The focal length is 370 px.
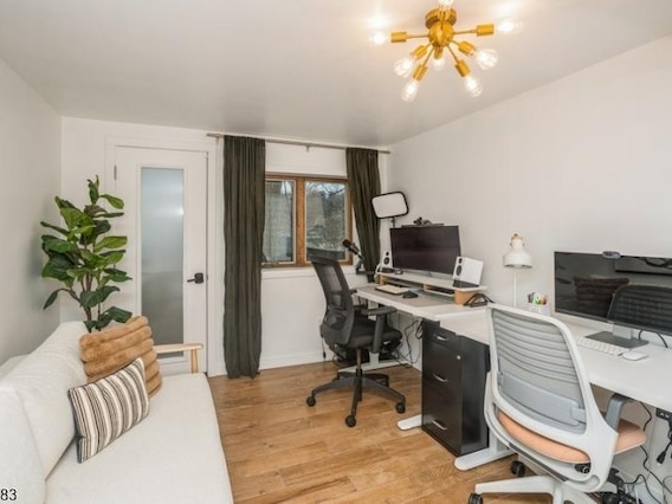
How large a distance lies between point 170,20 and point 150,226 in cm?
209

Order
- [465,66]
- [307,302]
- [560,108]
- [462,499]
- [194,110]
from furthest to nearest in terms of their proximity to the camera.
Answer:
1. [307,302]
2. [194,110]
3. [560,108]
4. [462,499]
5. [465,66]

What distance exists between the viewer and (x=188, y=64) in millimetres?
2097

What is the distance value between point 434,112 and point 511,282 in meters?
1.47

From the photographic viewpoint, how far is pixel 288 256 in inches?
153

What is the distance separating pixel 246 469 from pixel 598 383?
1.87 m

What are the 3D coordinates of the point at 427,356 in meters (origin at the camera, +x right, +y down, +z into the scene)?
(0.63, 0.72, 2.54)

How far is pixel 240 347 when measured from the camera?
11.5 ft

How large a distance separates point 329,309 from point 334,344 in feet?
0.94

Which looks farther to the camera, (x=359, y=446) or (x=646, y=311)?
(x=359, y=446)

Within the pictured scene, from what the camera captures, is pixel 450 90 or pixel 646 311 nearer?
pixel 646 311

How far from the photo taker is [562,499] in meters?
1.66

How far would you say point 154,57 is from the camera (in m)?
2.01

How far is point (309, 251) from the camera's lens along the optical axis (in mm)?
3949

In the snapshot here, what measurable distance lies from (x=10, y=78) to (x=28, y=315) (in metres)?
1.46

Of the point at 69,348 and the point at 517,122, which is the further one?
the point at 517,122

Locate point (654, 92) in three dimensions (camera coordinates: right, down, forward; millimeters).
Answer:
(1617, -807, 1875)

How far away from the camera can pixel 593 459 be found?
138cm

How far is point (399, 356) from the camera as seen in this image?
3.96 metres

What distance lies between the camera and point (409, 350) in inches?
152

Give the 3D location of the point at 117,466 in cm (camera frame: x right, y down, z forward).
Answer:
(-85, 84, 143)

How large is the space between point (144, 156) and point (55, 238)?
1118 millimetres

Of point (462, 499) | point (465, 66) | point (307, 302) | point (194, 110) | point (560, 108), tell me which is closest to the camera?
point (465, 66)
